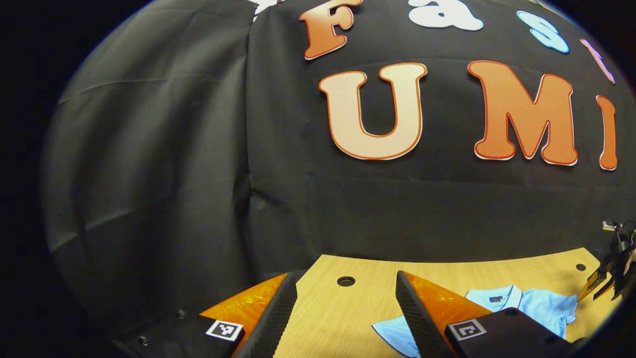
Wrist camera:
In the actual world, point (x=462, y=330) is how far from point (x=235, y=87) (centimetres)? 83.2 cm
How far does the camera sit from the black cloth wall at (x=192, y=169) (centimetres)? 55.3 cm
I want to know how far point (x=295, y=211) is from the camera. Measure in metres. 0.697 m
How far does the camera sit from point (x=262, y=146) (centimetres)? 68.5 cm
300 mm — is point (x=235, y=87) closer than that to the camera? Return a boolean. false
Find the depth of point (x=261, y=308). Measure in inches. 3.6 in
